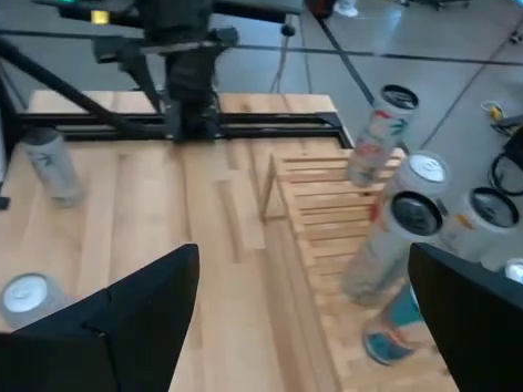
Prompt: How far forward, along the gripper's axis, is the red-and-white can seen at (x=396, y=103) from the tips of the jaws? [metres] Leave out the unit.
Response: 0.394

